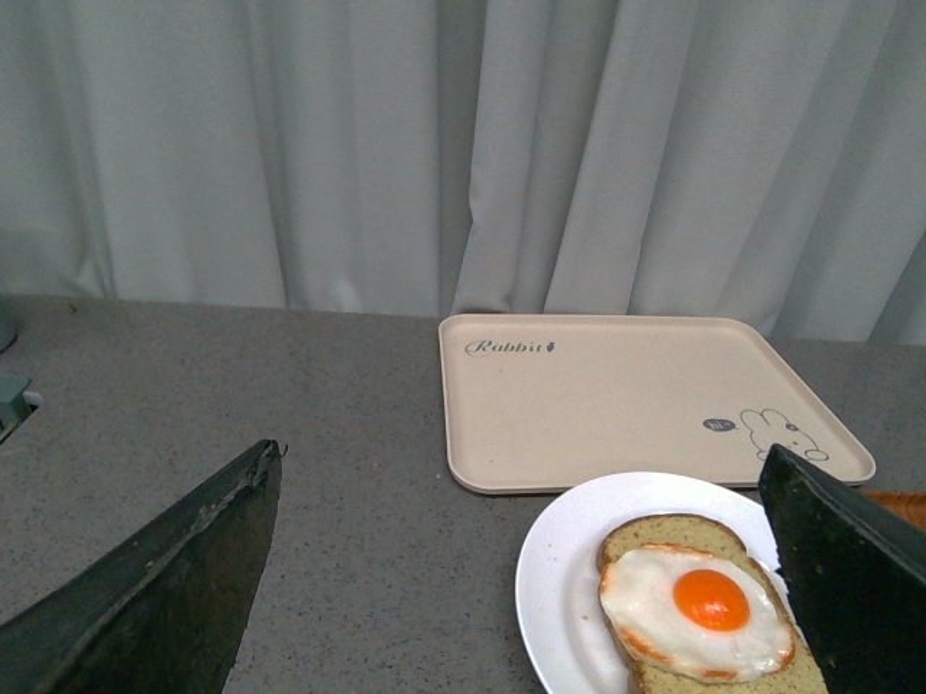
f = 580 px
Input: distance gripper fingertips→the plate at (x=557, y=580) (cm)?
Output: 30.6 cm
